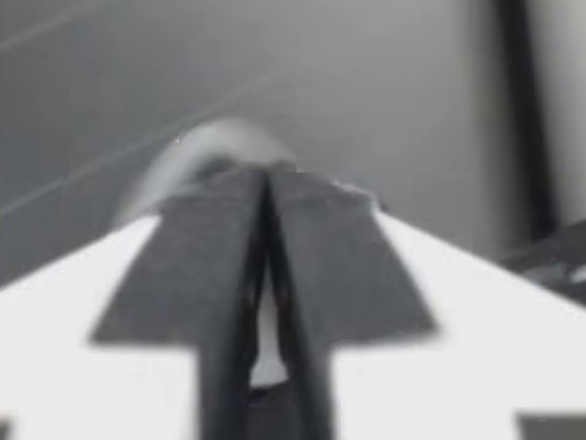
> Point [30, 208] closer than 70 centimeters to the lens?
Yes.
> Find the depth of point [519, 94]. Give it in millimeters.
From where the picture was taken, point [519, 94] is about 415 millimeters away.
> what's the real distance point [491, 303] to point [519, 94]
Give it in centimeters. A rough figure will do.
From point [491, 303] to point [519, 94] it is 35 centimeters.
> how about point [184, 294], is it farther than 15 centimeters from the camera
No.
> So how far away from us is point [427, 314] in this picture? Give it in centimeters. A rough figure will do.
Measured from the camera, point [427, 314] is 8 centimeters away.
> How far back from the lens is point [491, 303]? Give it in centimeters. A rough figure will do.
Looking through the camera, point [491, 303] is about 8 centimeters away.
